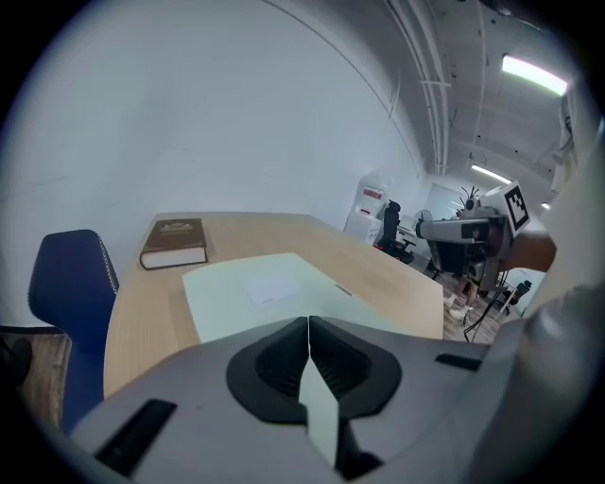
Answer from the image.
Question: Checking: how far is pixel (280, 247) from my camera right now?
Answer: about 505 millimeters

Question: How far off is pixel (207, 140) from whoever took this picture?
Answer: about 519 millimeters

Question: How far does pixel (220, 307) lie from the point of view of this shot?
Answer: about 204 millimeters

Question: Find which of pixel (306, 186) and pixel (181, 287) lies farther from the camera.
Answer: pixel (306, 186)

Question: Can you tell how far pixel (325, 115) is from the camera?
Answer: about 832 millimeters

